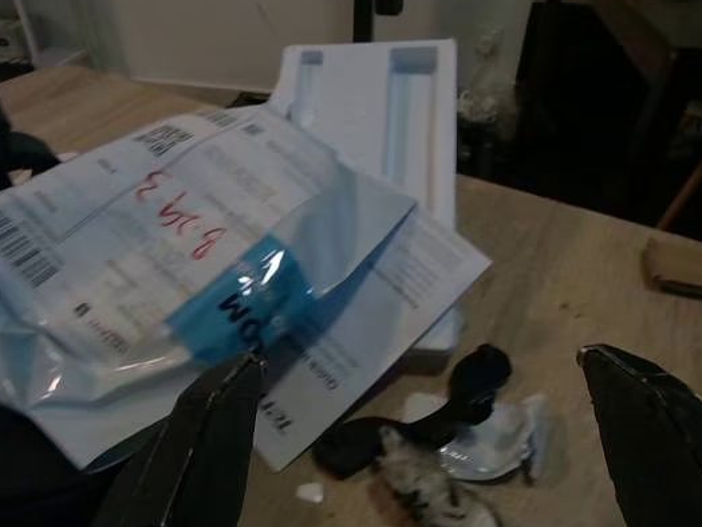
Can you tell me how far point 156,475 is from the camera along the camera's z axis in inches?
2.72

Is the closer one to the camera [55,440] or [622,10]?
[55,440]

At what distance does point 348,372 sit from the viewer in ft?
0.812

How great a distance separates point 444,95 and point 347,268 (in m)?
0.127

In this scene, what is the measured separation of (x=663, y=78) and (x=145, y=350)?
0.782 metres

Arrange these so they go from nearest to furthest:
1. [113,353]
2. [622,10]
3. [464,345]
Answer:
[113,353] < [464,345] < [622,10]

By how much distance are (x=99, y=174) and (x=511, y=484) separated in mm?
221

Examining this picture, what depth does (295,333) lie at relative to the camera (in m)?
0.256

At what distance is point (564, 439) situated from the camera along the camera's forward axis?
0.770ft

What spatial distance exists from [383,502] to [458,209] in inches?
8.37

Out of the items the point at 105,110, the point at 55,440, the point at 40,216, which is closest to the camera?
the point at 55,440

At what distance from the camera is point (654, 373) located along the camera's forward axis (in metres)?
0.087

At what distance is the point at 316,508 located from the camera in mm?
212

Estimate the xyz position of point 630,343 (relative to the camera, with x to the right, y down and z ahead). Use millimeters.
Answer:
(146, 42, 277)

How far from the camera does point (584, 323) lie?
28.8 centimetres

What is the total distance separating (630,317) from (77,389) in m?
0.269

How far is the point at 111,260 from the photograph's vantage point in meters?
0.231

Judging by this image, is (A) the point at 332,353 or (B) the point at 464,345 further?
(B) the point at 464,345

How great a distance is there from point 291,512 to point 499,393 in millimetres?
109

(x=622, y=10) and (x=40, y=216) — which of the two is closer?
(x=40, y=216)

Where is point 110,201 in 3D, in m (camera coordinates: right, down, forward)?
(-0.104, -0.026, 0.241)

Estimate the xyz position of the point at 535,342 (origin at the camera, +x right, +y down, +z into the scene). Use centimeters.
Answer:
(9.6, 4.2, 27.9)

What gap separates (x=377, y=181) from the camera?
284 mm
